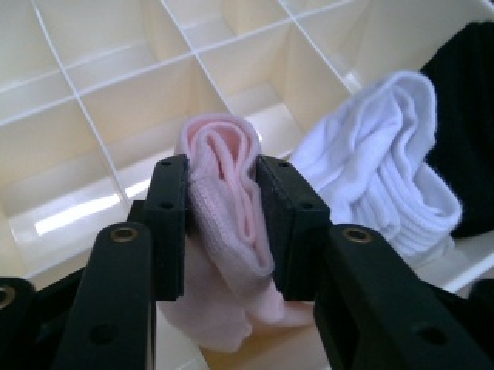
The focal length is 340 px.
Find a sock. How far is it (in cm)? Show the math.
Pixel: (358, 154)
Endpoints: (346, 102), (450, 248)
Size in pixels = sqrt((450 - 346)^2 + (248 - 102)^2) = 179 px
Physical size: about 6.9 cm
Depth = focal length * physical size / size in pixels = 340 * 6.9 / 179 = 13.1 cm
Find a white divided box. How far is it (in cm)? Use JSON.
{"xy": [39, 94], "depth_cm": 19.5}
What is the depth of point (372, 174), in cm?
12.3
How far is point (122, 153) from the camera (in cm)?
18.6
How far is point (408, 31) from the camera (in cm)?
17.7
